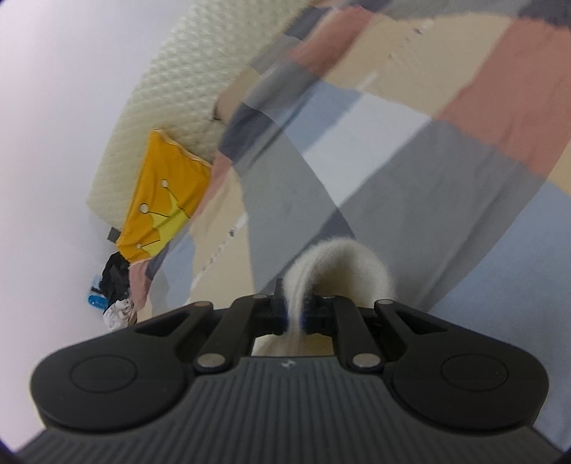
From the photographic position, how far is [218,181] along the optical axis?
2.523 ft

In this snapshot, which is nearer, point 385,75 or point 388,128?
point 388,128

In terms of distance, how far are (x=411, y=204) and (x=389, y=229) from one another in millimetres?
31

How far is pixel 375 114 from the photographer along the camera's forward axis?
0.346 meters

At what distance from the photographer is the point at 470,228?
164 millimetres

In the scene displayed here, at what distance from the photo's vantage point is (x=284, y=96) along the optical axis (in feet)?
2.003

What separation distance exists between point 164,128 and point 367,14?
84.2cm

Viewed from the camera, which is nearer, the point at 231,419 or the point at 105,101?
the point at 231,419

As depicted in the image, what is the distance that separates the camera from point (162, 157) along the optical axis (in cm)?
89.8

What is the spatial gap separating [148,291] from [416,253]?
952 mm

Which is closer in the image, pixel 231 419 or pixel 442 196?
pixel 231 419

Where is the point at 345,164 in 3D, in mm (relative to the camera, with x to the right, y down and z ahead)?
(73, -75, 340)

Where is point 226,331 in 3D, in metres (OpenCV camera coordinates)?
(-0.019, 0.033, 0.072)

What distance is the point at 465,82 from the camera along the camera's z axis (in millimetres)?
231

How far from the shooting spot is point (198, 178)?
2.989 feet

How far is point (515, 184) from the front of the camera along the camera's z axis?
14.5 cm

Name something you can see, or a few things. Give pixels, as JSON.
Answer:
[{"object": "white wall", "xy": [53, 107]}]

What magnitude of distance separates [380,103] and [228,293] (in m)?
0.381
